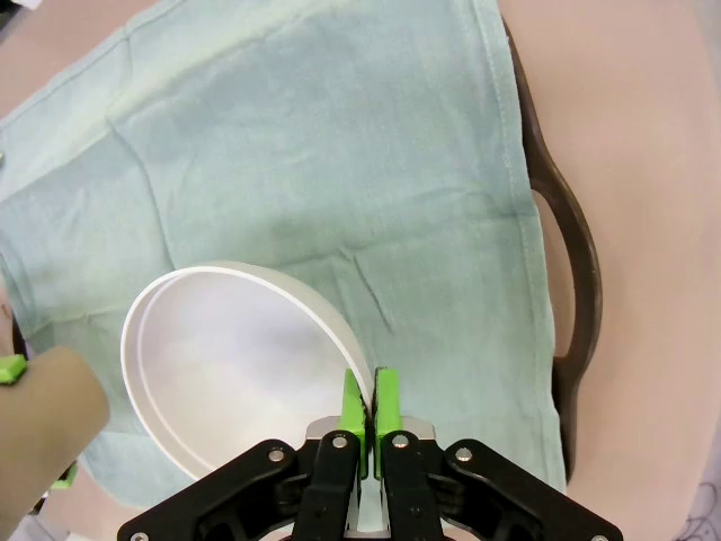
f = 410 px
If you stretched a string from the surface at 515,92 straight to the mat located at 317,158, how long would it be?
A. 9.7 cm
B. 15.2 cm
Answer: A
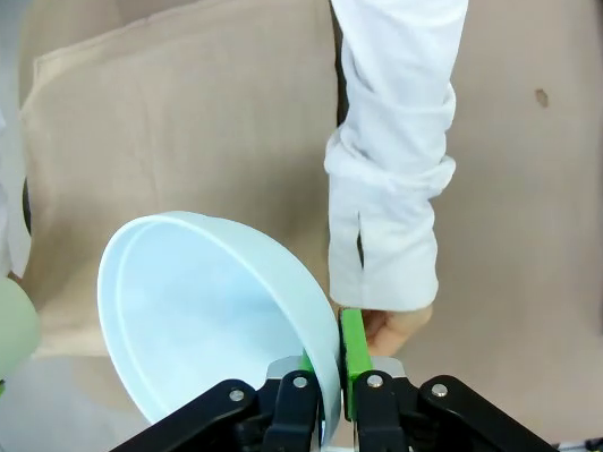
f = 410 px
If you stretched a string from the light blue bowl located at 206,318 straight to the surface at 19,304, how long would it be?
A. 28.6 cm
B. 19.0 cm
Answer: B
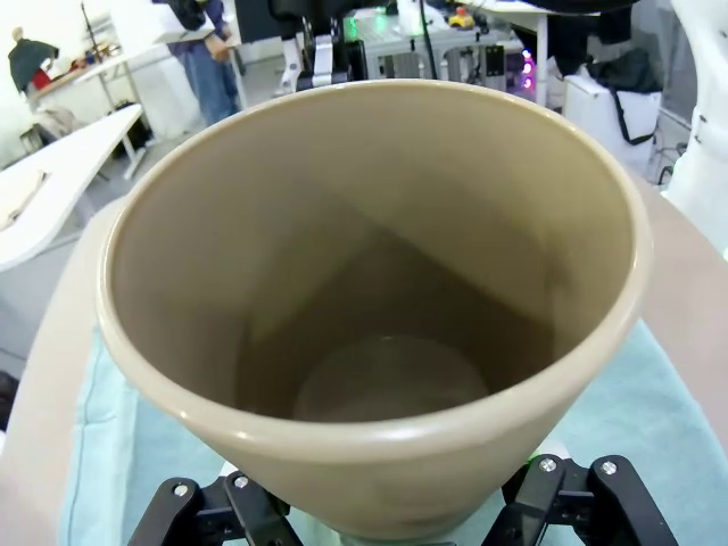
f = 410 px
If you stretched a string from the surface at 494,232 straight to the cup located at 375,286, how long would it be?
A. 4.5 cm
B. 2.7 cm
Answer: A
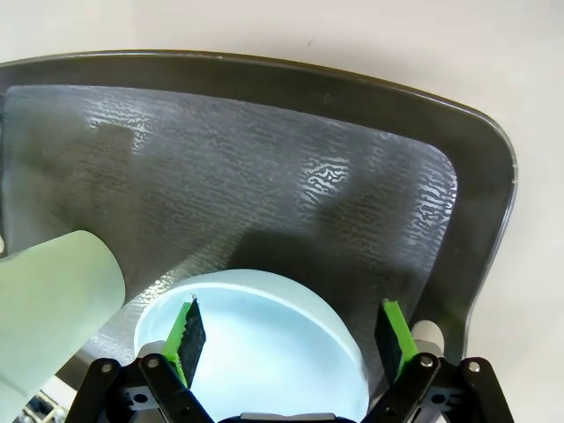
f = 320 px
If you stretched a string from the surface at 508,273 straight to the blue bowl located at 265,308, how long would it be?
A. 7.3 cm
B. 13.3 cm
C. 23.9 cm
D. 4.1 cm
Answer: B
